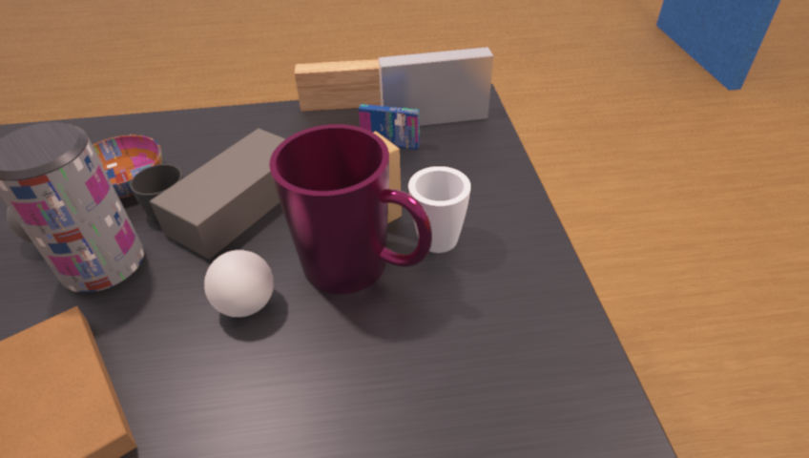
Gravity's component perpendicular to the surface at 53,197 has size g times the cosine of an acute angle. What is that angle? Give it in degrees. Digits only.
90
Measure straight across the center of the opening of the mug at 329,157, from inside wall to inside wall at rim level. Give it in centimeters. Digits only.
7.5
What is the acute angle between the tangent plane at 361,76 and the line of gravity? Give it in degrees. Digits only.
0
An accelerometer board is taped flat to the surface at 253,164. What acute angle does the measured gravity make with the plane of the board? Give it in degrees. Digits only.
90
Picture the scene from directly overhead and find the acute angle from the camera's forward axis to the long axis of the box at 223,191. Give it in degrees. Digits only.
34
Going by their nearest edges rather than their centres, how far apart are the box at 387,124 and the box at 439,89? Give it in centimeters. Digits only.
2.2
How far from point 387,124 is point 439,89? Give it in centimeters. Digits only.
7.0
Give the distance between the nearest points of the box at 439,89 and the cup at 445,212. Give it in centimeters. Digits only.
15.3
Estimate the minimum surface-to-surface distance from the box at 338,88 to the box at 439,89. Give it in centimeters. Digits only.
2.9
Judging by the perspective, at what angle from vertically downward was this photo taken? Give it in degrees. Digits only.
47
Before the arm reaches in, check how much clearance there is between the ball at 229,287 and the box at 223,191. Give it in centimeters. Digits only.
3.9
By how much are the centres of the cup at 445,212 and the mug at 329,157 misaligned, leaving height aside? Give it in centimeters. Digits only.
8.3
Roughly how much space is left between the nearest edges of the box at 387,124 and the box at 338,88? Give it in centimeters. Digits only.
6.5
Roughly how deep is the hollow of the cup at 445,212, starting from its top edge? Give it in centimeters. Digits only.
5.2
